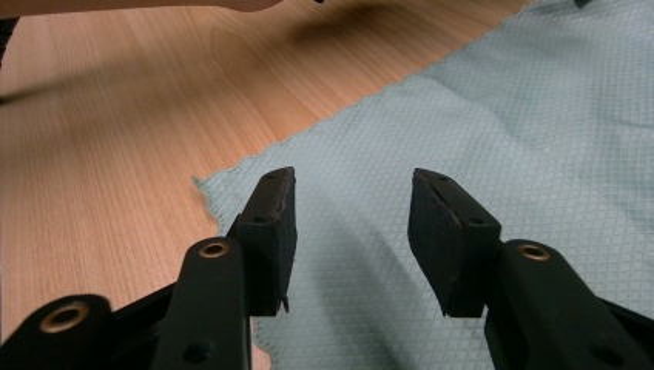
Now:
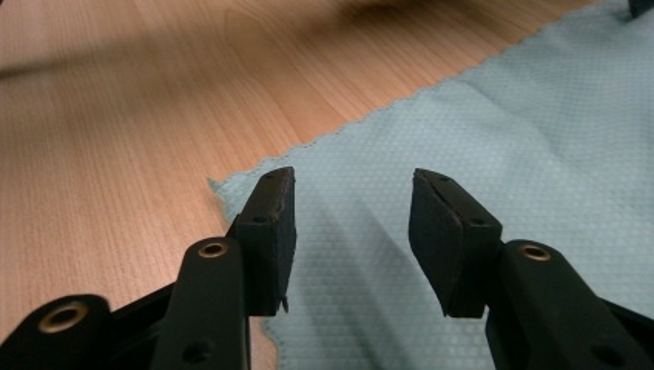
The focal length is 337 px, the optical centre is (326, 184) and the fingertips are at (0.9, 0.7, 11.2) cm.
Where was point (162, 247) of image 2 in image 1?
[155, 240]
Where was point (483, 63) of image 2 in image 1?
[446, 58]
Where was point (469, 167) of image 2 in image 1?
[430, 152]
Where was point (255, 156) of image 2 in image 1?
[236, 155]
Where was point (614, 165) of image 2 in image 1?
[565, 141]
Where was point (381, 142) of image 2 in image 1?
[350, 136]
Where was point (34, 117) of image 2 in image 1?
[44, 134]
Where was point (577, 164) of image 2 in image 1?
[531, 142]
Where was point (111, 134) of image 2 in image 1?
[111, 145]
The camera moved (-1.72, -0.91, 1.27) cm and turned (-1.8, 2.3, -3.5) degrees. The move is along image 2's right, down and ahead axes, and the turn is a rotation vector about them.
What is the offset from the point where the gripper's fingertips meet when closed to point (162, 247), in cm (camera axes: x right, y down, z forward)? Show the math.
In image 1: (155, 240)
Lens distortion: small
Corrected for the turn = (155, 240) rotated by (1.8, -2.3, 3.5) degrees = (136, 219)
Disparity in y = 219 − 247 = -28 px
Pixels from centre = 219 − 184 = 35 px
Depth = (focal length × move down − pixels from centre × move ahead) / disparity = (337 × (-0.91) − 35 × 1.27) / (-28) = (-306.67 − 44.45) / (-28) = -351.12 / (-28) = 12.5 cm
Right of the camera = (x − centre x) × depth / focal length = (162 − 326) × 12.5 / 337 = -6.1 cm
Down from the camera = (y − centre y) × depth / focal length = (247 − 184) × 12.5 / 337 = 2.3 cm
Offset = (right, down, depth) − fingertips = (-6.1, 2.3, 12.5) − (0.9, 0.7, 11.2) = (-7.0, 1.6, 1.3) cm
Between the fingers? no
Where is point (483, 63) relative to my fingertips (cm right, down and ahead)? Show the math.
In image 1: (446, 58)
Lens distortion: small
Corrected for the turn = (446, 58) rotated by (1.8, -2.3, 3.5) degrees = (440, 55)
Disparity in x = 440 − 483 = -43 px
Pixels from centre = 440 − 326 = 114 px
Depth = (focal length × move right − pixels from centre × move ahead) / disparity = (337 × (-1.72) − 114 × 1.27) / (-43) = (-579.64 − 144.78) / (-43) = -724.42 / (-43) = 16.8 cm
Right of the camera = (x − centre x) × depth / focal length = (483 − 326) × 16.8 / 337 = 7.8 cm
Down from the camera = (y − centre y) × depth / focal length = (63 − 184) × 16.8 / 337 = -6.0 cm
Offset = (right, down, depth) − fingertips = (7.8, -6.0, 16.8) − (0.9, 0.7, 11.2) = (6.9, -6.7, 5.6) cm
Between the fingers? no
